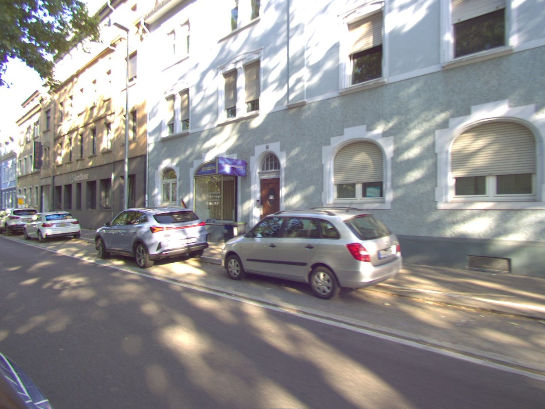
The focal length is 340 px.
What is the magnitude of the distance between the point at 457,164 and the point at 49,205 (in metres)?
32.8

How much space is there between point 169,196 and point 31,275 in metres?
9.52

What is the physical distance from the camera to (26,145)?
38203 millimetres

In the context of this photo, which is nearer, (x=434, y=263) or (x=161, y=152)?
(x=434, y=263)

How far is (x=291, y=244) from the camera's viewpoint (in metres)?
6.34

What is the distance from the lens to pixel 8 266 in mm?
9470

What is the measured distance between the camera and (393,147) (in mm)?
9189

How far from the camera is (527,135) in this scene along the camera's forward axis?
7.29m

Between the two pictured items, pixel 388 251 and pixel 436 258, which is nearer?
pixel 388 251

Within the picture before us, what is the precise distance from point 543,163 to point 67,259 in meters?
13.4

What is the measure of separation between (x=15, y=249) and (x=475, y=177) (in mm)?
16797

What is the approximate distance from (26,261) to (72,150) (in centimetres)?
1952

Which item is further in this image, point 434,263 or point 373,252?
point 434,263

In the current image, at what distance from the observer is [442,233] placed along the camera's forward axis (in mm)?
8287

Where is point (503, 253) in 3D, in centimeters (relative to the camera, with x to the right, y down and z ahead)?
(509, 104, 733)

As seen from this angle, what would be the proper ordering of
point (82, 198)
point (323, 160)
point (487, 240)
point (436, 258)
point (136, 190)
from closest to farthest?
point (487, 240) → point (436, 258) → point (323, 160) → point (136, 190) → point (82, 198)

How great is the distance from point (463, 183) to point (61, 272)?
1038 cm

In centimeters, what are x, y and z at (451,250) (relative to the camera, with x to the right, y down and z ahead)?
(433, 108, 808)

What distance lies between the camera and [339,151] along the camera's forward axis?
10567mm

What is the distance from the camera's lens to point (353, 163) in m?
10.3

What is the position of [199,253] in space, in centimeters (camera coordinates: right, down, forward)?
(-221, 143, 1032)

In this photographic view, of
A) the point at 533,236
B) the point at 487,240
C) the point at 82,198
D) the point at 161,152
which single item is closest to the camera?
the point at 533,236

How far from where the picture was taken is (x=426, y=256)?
848 centimetres
